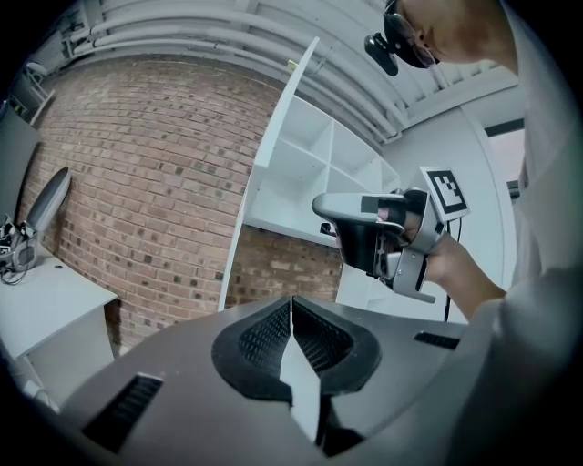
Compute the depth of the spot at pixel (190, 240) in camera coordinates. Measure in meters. 0.594 m
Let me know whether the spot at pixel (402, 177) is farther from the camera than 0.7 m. Yes
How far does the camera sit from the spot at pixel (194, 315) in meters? 0.571 m
